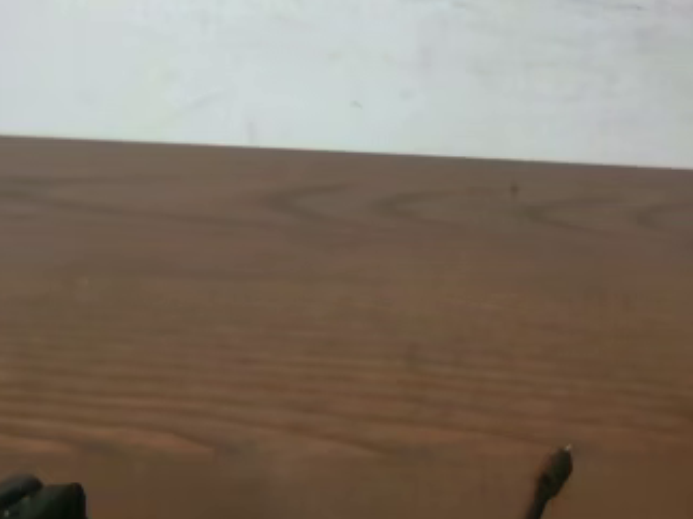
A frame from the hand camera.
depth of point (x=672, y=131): 0.607 meters
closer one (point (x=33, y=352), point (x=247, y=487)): point (x=247, y=487)
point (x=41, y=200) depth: 0.520 meters
